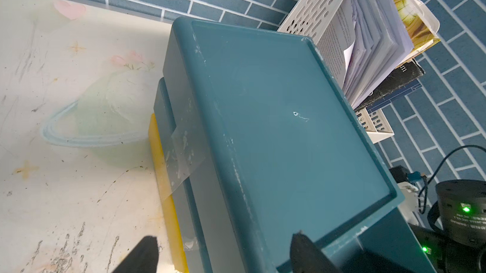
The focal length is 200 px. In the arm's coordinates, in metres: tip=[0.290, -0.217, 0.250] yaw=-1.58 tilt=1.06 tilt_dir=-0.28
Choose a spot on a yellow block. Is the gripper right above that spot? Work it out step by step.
Yellow block: pixel (169, 214)
Going straight down, the gripper lands at: (150, 244)
Offset right in the picture ≈ 0.014 m
Offset up in the picture ≈ 0.034 m
Picture right, in the arm's axes = (cos(yaw), sin(yaw)) = (cos(-1.58), sin(-1.58)) = (-0.009, -1.000)
Picture up, in the arm's axes = (-sin(yaw), cos(yaw)) = (1.000, -0.009)
Move = offset right × picture right + offset up × picture up = 0.014 × (-0.009, -1.000) + 0.034 × (1.000, -0.009) = (0.034, -0.014) m
New position = tip + move = (0.290, -0.217) + (0.034, -0.014) = (0.324, -0.231) m
Length of the move = √(0.034² + (-0.014)²) = 0.037 m
Lined up (within 0.02 m)? 0.037 ≥ 0.02, so no
